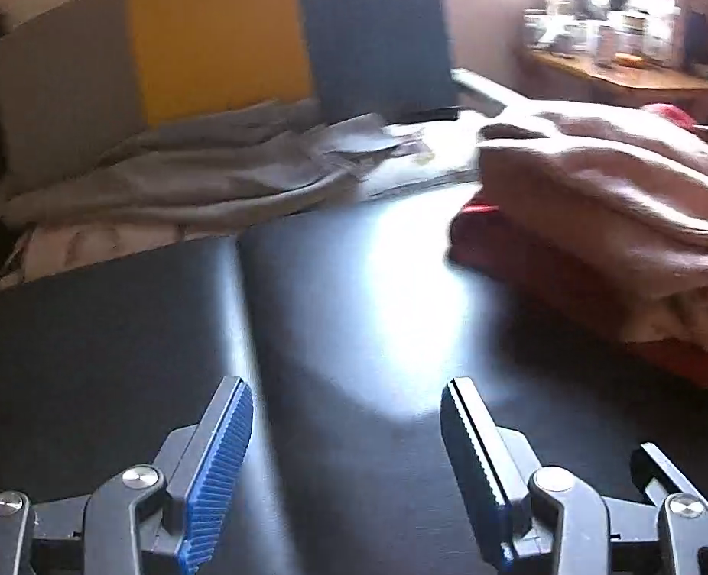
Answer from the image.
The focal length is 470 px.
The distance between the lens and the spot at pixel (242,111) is 98.1 centimeters.
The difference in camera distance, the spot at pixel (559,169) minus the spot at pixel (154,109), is -58.5 centimeters.
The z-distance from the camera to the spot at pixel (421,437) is 35.5 centimeters.
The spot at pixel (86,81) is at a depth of 91.6 centimeters.
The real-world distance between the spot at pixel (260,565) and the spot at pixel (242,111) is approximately 92.9 centimeters.
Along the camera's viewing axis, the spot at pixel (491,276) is 50.5 centimeters out.
